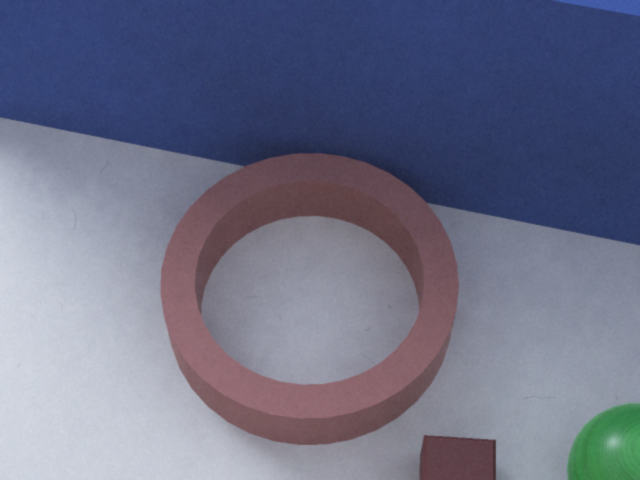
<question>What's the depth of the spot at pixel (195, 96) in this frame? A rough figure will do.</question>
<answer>44 centimetres.</answer>
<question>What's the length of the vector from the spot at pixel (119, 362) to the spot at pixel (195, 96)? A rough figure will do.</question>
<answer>9 centimetres.</answer>
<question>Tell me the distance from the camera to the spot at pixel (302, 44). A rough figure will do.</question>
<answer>40 centimetres.</answer>
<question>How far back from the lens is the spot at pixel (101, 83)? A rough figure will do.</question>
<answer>44 centimetres.</answer>
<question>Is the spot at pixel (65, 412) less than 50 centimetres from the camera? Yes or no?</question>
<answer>Yes.</answer>
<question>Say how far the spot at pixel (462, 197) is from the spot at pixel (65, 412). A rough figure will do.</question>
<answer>16 centimetres.</answer>
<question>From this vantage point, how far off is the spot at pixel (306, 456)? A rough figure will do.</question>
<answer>41 centimetres.</answer>
